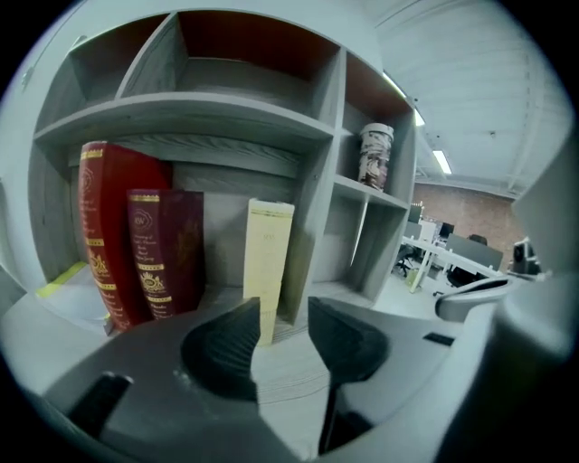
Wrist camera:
lens-to-surface at (244, 176) distance = 261mm
cream book in view = YES
